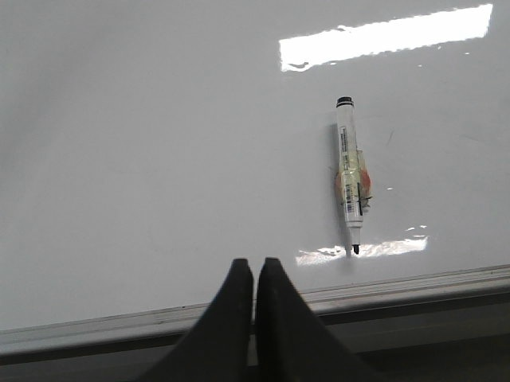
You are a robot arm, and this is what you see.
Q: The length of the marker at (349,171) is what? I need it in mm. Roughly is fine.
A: 132 millimeters
